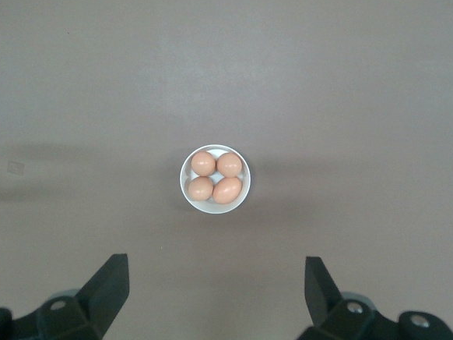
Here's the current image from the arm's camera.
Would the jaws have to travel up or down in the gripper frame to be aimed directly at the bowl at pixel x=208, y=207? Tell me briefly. Move the gripper down.
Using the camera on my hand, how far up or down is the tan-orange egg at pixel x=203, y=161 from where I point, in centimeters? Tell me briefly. Move 0.9 cm up.
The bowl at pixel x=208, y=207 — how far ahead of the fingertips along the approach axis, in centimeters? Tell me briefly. Something like 35.1 cm.
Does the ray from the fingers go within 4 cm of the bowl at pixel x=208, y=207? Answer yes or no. no
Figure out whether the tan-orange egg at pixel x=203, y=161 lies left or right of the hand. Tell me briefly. Left, that's it.
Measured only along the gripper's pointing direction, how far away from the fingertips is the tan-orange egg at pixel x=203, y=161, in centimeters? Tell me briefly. 33.9 cm ahead.
